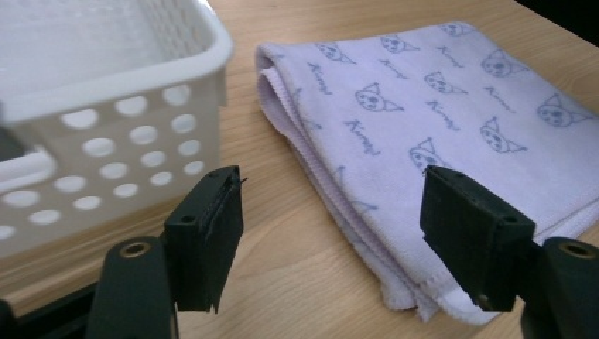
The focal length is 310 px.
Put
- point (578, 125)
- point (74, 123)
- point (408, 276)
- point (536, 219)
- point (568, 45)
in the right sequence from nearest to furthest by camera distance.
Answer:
point (74, 123), point (408, 276), point (536, 219), point (578, 125), point (568, 45)

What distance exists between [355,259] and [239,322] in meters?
0.061

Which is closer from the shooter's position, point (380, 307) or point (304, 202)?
point (380, 307)

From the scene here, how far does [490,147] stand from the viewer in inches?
7.15

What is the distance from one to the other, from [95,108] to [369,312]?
0.430 feet

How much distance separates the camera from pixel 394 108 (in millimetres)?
186

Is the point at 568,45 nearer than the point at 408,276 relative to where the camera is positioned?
No

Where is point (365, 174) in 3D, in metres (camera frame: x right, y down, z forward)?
(0.032, 0.002, 0.151)

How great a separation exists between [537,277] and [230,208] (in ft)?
0.245

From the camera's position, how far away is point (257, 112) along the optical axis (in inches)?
8.03

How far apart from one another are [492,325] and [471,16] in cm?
33.0

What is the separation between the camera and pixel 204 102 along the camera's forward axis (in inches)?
4.34

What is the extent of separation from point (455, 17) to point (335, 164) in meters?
0.284

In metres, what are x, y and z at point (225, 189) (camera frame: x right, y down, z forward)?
(-0.021, 0.006, 0.087)

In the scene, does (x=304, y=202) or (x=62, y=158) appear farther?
(x=304, y=202)

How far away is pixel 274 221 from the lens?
158 millimetres

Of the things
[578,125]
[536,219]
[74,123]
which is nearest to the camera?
[74,123]

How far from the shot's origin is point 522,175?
0.174 metres

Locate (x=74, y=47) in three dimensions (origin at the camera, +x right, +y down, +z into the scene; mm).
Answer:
(-160, -87, 216)

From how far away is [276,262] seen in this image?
0.145 metres

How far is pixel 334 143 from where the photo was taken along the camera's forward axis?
160mm

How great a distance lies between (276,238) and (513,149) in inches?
6.01

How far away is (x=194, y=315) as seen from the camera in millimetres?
127
